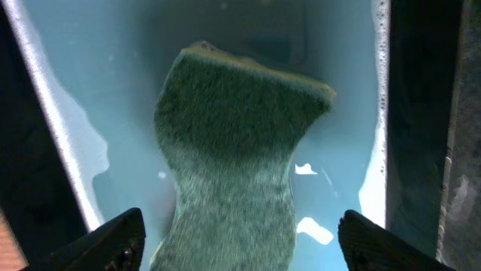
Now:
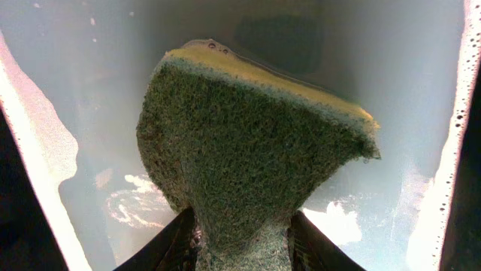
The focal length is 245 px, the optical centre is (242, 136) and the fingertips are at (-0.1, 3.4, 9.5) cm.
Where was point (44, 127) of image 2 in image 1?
[80, 133]
